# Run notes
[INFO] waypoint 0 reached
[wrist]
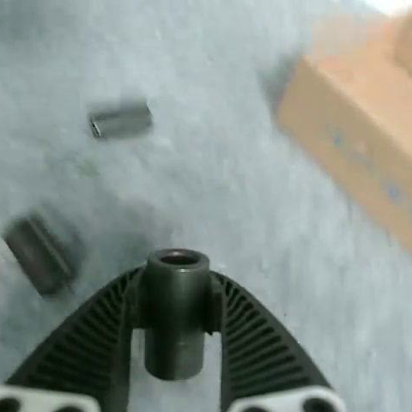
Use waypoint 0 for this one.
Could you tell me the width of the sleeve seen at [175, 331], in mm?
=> 23 mm
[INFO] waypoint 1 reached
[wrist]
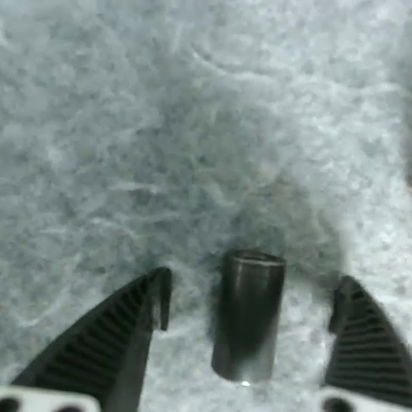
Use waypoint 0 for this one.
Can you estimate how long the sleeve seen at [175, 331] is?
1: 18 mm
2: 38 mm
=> 2: 38 mm
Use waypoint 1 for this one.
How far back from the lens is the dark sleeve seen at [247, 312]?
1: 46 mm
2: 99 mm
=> 2: 99 mm
